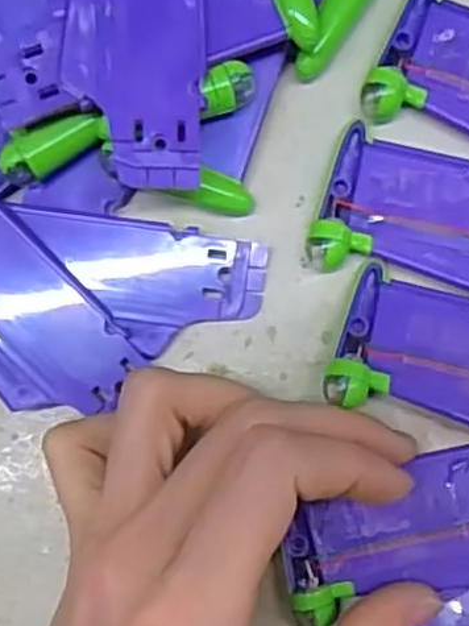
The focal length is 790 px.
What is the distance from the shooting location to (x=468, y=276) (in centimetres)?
22.4

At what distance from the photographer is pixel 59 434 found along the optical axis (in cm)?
21.2

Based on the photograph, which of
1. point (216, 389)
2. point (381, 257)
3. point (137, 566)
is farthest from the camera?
point (381, 257)

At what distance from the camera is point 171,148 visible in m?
0.216

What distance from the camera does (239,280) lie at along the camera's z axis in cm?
23.2

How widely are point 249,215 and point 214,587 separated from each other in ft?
0.379

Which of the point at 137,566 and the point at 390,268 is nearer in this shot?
the point at 137,566

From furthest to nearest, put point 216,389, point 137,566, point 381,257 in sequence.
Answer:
point 381,257
point 216,389
point 137,566

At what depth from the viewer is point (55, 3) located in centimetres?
21.9

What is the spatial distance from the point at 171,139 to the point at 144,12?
1.35 inches

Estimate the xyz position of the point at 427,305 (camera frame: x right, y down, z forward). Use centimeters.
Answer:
(5.5, -0.2, 22.4)

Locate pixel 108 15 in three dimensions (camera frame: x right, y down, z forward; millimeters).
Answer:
(-33, -79, 218)

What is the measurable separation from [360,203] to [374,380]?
0.171 feet

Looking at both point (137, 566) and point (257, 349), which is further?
point (257, 349)

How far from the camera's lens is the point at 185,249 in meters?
0.231

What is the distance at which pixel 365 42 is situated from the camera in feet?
0.798

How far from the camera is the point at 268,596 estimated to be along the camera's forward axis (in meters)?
0.221

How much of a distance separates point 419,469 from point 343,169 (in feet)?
0.292

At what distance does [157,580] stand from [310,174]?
0.421ft

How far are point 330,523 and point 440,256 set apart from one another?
0.082 m

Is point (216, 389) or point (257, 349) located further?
point (257, 349)

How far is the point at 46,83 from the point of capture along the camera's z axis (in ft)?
0.718

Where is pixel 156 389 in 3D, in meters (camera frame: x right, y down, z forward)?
(-0.019, 0.019, 0.196)
